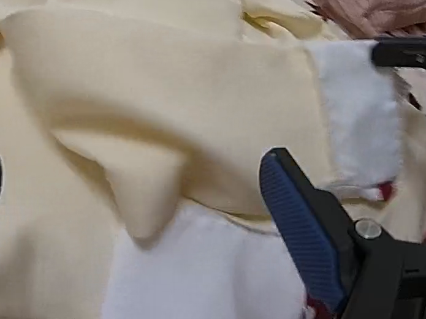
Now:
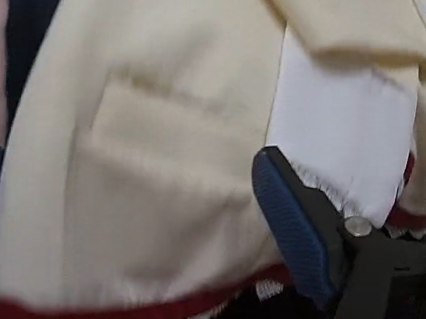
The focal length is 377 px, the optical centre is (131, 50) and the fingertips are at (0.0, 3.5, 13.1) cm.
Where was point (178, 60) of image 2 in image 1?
out of view
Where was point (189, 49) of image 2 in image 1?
[11, 260]
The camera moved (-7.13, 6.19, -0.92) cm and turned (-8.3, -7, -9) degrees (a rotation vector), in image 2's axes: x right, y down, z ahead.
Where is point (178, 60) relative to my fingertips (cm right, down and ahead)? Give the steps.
Match in image 1: out of view, so can't triangulate
Depth ≈ 14.8 cm
Right of the camera = (x − centre x) × depth ÷ focal length = (178 − 131) × 14.8 ÷ 377 = 1.8 cm
Down from the camera = (y − centre y) × depth ÷ focal length = (60 − 50) × 14.8 ÷ 377 = 0.4 cm
Offset = (right, down, depth) − fingertips = (1.8, 0.4, 14.8) − (0.0, 3.5, 13.1) = (1.8, -3.1, 1.7) cm
Between the fingers? no
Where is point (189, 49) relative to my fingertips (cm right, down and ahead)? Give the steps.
Match in image 1: (11, 260)
Lens distortion: too large to triangulate
Depth ≈ 15.3 cm
Right of the camera = (x − centre x) × depth ÷ focal length = (189 − 131) × 15.3 ÷ 377 = 2.4 cm
Down from the camera = (y − centre y) × depth ÷ focal length = (49 − 50) × 15.3 ÷ 377 = 0.0 cm
Offset = (right, down, depth) − fingertips = (2.4, 0.0, 15.3) − (0.0, 3.5, 13.1) = (2.4, -3.5, 2.2) cm
Between the fingers? no
